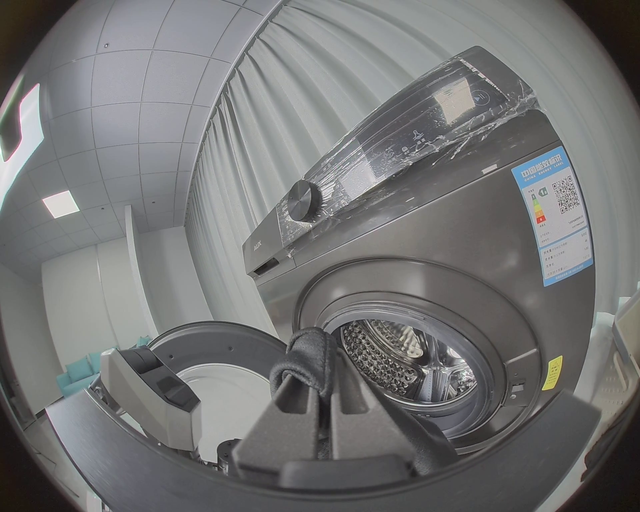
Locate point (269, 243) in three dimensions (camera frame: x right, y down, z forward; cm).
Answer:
(-10.1, -2.5, 33.5)

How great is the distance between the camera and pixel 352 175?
187 mm

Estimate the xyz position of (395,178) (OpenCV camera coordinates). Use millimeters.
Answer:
(75, -77, 155)

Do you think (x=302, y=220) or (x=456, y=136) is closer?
(x=456, y=136)

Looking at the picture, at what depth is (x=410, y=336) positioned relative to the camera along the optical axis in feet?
1.629

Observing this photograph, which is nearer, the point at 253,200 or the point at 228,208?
the point at 253,200

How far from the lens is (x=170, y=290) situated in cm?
294.5

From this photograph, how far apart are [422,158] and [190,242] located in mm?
4527

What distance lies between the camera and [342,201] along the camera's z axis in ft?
0.656

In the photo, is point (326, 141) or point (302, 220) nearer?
point (302, 220)

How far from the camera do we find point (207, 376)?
0.269m

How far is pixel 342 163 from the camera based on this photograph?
195 millimetres

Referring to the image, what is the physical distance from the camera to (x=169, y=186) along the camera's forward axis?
90.10 inches

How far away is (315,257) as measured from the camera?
0.264 m

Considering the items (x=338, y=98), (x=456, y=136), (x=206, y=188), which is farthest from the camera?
(x=206, y=188)

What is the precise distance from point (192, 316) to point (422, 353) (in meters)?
4.107

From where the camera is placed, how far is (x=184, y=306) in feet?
9.904

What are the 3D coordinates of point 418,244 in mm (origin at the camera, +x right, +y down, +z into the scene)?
(101, -12, 163)

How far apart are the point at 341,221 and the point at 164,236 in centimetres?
472.2

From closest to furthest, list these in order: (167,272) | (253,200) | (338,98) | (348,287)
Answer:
(348,287)
(338,98)
(253,200)
(167,272)

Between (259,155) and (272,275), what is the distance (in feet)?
3.660

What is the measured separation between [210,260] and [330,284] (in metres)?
2.769

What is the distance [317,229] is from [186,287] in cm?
421.3
